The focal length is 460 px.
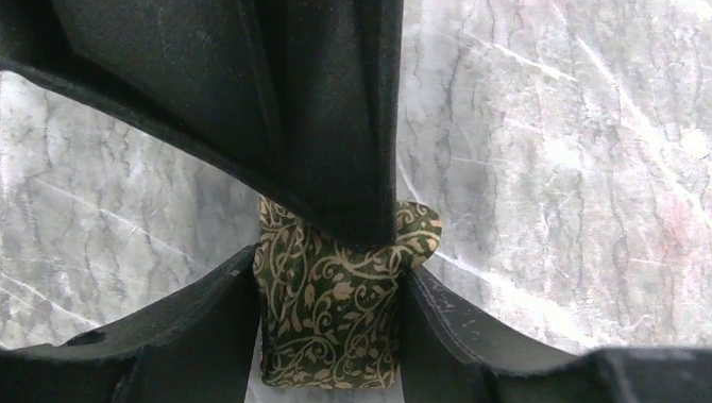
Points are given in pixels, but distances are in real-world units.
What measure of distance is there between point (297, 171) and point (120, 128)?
0.091 meters

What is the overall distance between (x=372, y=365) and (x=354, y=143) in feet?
0.211

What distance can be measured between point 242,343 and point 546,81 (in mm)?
134

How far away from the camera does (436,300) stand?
0.099 metres

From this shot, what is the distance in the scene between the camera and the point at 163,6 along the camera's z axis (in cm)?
7.4

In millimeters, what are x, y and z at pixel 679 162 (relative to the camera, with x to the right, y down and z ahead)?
(116, -14, 165)

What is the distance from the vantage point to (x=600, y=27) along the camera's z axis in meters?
0.168

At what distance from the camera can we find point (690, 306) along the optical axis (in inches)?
6.37

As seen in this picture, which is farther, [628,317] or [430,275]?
[628,317]

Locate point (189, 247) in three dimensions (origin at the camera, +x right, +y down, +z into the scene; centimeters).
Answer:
(-5.6, 1.5, 15.2)

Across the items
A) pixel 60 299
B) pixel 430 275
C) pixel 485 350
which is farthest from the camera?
pixel 60 299

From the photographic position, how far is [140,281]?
0.150 m

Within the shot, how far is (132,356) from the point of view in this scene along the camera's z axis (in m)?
0.061

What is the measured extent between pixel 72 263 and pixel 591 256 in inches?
6.96

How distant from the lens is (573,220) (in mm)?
161

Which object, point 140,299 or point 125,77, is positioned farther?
point 140,299

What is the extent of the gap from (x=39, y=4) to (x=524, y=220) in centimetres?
14.6

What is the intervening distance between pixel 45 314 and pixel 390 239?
0.394 feet

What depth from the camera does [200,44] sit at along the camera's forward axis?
7.9 centimetres

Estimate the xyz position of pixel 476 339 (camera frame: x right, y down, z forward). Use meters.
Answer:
(0.020, 0.023, 0.078)

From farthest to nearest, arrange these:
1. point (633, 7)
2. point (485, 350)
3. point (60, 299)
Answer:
1. point (633, 7)
2. point (60, 299)
3. point (485, 350)

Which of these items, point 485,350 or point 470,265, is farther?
point 470,265

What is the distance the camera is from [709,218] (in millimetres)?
165
